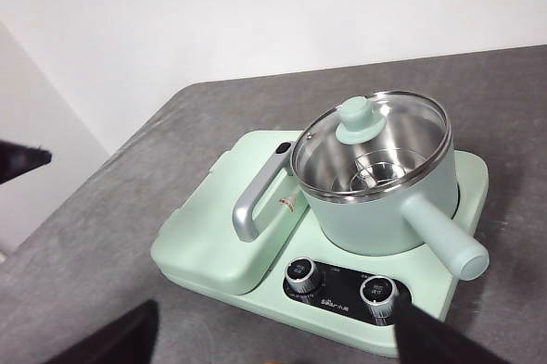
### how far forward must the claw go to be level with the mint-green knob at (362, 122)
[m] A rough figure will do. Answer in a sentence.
The fingertips would draw level with the mint-green knob at (362, 122) after a forward move of 0.28m.

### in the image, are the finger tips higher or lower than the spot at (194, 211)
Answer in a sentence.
In the image, the finger tips appear lower than the spot at (194, 211).

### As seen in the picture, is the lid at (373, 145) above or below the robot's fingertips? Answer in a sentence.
In the picture, the lid at (373, 145) is above the robot's fingertips.

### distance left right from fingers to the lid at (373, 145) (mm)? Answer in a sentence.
The lateral move that lines the hand up with the lid at (373, 145) is 99mm to the right.

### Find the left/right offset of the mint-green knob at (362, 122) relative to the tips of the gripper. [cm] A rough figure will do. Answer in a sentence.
The arm's lateral step to align the jaws with the mint-green knob at (362, 122) is 8cm to the right.

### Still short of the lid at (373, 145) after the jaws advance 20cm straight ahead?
Yes.

